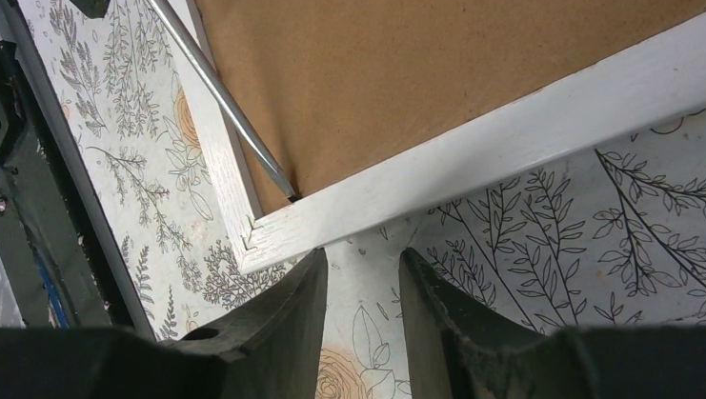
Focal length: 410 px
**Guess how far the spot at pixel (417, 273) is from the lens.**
It's 11.3 centimetres away.

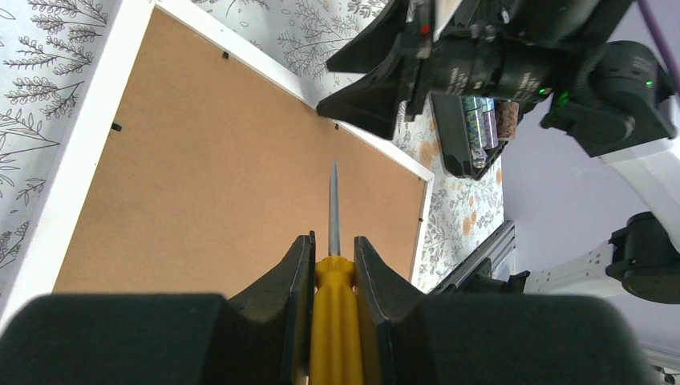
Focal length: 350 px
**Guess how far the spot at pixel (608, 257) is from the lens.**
It's 44.9 centimetres away.

